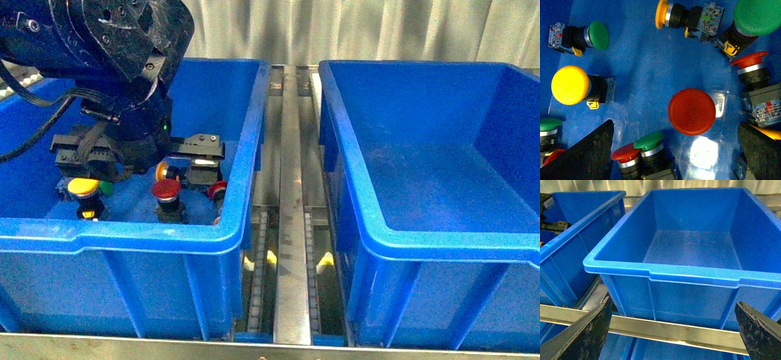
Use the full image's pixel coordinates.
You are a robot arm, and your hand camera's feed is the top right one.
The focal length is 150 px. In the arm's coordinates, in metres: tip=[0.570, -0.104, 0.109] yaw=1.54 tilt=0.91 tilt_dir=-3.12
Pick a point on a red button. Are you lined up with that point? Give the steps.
Red button: pixel (692, 111)
Spot straight below the gripper: (672, 128)
Offset right in the picture ≈ 0.016 m
Offset up in the picture ≈ 0.012 m
Picture right, in the arm's axes = (cos(yaw), sin(yaw)) = (cos(1.54), sin(1.54)) = (0.031, 1.000)
Picture up, in the arm's axes = (-sin(yaw), cos(yaw)) = (-1.000, 0.031)
Move = offset right · picture right + offset up · picture up = 0.016 · (0.031, 1.000) + 0.012 · (-1.000, 0.031) = (-0.012, 0.016) m
Goal = tip + move = (0.570, -0.104) + (-0.012, 0.016) = (0.558, -0.088) m
Distance to move = √((-0.012)² + 0.016²) = 0.02000 m
Lined up (within 0.02 m)? 0.02000 ≥ 0.02, so no
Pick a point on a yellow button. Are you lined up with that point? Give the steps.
Yellow button: pixel (569, 84)
Spot straight below the gripper: (672, 128)
Offset right in the picture ≈ -0.097 m
Offset up in the picture ≈ 0.040 m
Picture right, in the arm's axes = (cos(yaw), sin(yaw)) = (cos(1.54), sin(1.54)) = (0.031, 1.000)
Picture up, in the arm's axes = (-sin(yaw), cos(yaw)) = (-1.000, 0.031)
Move = offset right · picture right + offset up · picture up = -0.097 · (0.031, 1.000) + 0.040 · (-1.000, 0.031) = (-0.043, -0.096) m
Goal = tip + move = (0.570, -0.104) + (-0.043, -0.096) = (0.527, -0.200) m
Distance to move = √((-0.043)² + (-0.096)²) = 0.105 m
Lined up (within 0.02 m)? 0.105 ≥ 0.02, so no
